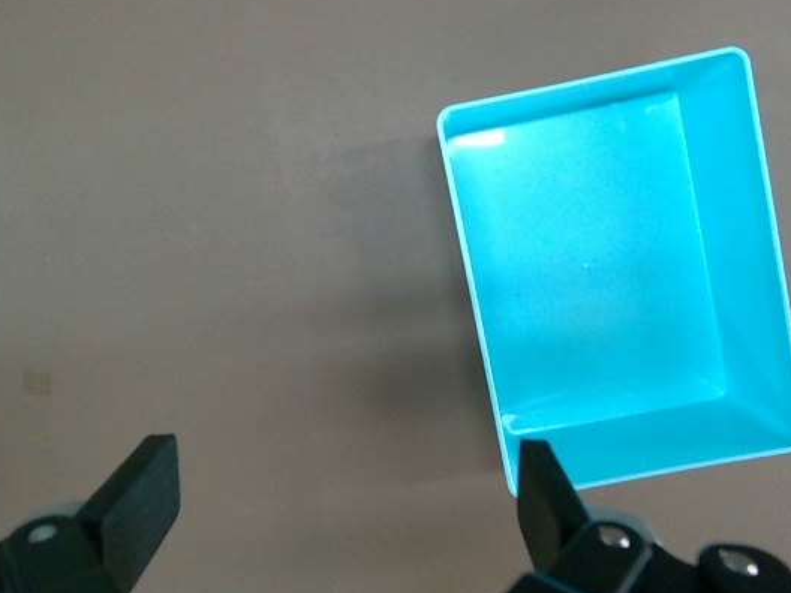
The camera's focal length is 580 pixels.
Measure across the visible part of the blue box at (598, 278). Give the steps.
Actual size ≈ 25.2 cm
Opposite edges: (472, 302), (777, 246)
Size in the image = sqrt((777 - 472)^2 + (302 - 246)^2) = 310 px
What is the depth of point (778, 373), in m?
0.46
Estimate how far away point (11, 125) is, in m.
0.57
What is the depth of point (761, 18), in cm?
53.1
